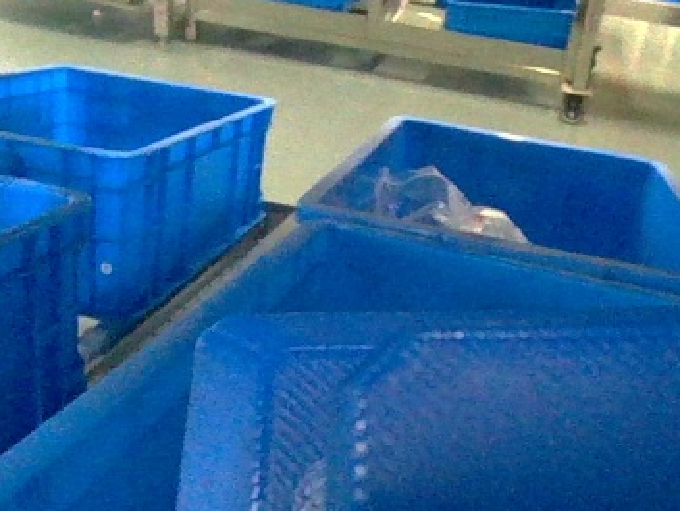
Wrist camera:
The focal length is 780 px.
Q1. How far back from the lens is pixel (10,93)? Use cm.
A1. 98.3

Q2. Say the depth of pixel (70,500). Use cm.
A2. 28.9

Q3. distance camera pixel (2,336)
Use cm.
A3. 48.3

Q4. So how much further back is pixel (503,288) than pixel (122,423), then? Use cm.
A4. 24.0

Q5. How far into the scene is pixel (147,375), counting from the camera? Use cm.
A5. 34.0

Q6. How far away does pixel (353,286) sit from the point where this was shot? Use cm.
A6. 58.8

